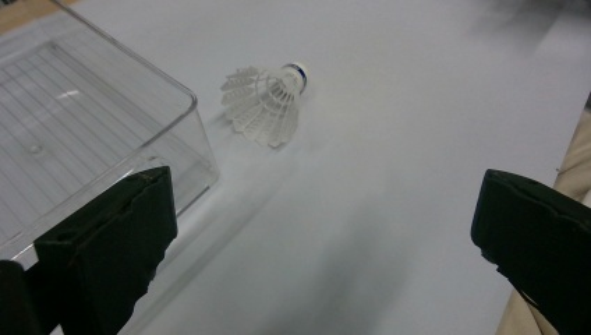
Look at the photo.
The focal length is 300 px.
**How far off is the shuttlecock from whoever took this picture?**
~10.5 inches

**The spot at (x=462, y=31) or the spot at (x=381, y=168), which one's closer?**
The spot at (x=381, y=168)

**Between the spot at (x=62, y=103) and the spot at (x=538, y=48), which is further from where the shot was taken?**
The spot at (x=538, y=48)

